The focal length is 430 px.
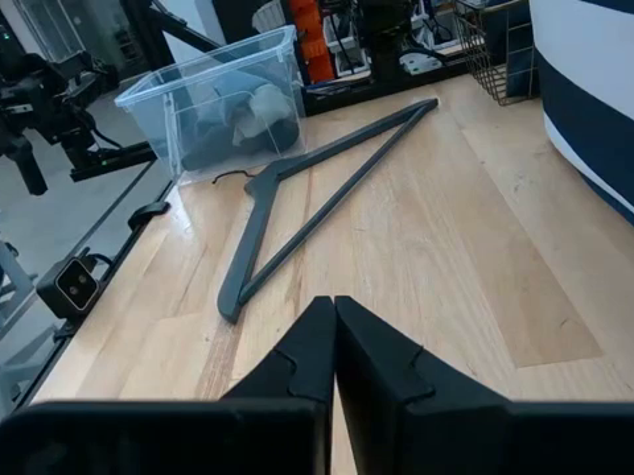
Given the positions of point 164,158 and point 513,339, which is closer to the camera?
point 513,339

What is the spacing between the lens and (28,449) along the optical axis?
3.4 centimetres

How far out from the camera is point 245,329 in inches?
13.89

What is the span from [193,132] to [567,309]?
0.506 meters

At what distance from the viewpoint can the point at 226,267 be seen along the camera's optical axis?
43.4 centimetres

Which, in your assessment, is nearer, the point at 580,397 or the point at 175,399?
the point at 580,397

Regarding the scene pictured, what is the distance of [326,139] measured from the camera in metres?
0.647

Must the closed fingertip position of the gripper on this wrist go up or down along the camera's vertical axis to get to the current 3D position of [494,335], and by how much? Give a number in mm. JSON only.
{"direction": "down", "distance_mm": 46}

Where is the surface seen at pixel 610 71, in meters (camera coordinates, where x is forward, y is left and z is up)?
(0.280, -0.185, 0.105)

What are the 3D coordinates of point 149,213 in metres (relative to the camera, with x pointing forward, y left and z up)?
(0.588, 0.238, 0.035)

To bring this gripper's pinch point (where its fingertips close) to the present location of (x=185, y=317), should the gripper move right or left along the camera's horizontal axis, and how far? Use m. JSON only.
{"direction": "left", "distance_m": 0.125}

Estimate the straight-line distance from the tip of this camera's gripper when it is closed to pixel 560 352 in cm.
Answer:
22.0

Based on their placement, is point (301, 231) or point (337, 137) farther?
point (337, 137)

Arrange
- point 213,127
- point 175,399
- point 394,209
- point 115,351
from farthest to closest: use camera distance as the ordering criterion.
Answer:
point 213,127 > point 394,209 > point 115,351 > point 175,399

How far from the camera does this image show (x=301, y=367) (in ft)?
0.219

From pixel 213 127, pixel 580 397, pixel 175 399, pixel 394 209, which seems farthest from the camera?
pixel 213 127

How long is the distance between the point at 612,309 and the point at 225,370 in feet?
0.882

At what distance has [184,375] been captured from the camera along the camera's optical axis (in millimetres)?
330

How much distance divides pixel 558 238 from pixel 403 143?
26.0 centimetres

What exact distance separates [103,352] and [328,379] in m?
0.381

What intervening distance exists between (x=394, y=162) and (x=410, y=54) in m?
0.349

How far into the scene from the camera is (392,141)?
55.5cm

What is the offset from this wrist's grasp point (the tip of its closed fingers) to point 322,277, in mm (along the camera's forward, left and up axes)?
(270, -2, -17)

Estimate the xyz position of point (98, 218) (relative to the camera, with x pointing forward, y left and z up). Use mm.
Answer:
(3099, 1658, 145)

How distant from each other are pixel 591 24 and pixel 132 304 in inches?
17.50

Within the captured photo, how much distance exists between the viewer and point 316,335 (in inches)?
3.15

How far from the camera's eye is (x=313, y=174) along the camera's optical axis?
55.5 cm
